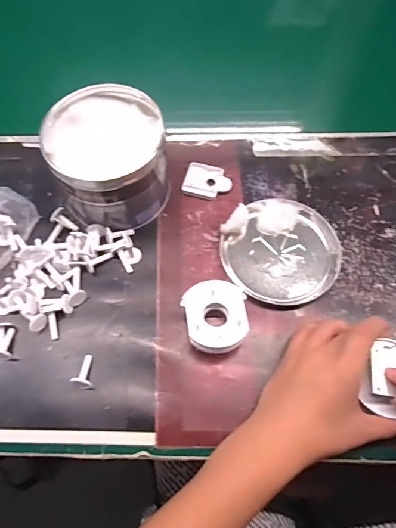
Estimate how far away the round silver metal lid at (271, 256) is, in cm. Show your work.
Endpoints: (219, 252), (342, 252)
Physical size ≈ 13.8 cm
Size in pixels = 342 − 219 = 123 px
Focal length ≈ 390 px
Depth = focal length × physical size ÷ size in pixels = 390 × 13.8 ÷ 123 = 43.8 cm
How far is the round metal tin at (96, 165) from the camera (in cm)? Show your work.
Endpoints: (111, 83), (111, 228)
Physical size ≈ 16.6 cm
Size in pixels = 228 − 83 = 145 px
Depth = focal length × physical size ÷ size in pixels = 390 × 16.6 ÷ 145 = 44.6 cm
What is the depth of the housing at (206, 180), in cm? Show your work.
Endpoints: (184, 176), (232, 188)
Physical size ≈ 6.0 cm
Size in pixels = √((232 − 184)² + (188 − 176)²) = 49 px
Depth = focal length × physical size ÷ size in pixels = 390 × 6.0 ÷ 49 = 47.8 cm
